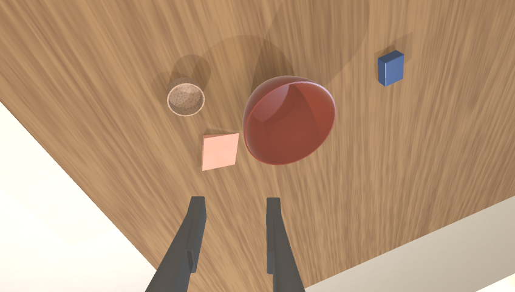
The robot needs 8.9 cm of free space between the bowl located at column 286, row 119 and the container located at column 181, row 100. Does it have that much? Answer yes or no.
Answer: No.
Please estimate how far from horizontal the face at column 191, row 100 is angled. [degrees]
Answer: 0
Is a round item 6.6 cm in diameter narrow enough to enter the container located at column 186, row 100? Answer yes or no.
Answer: No.
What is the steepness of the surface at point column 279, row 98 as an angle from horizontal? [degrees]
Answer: 0
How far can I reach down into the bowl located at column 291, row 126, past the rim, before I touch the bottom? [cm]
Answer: 6.9
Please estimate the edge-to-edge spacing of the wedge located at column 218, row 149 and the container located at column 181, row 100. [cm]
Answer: 5.2
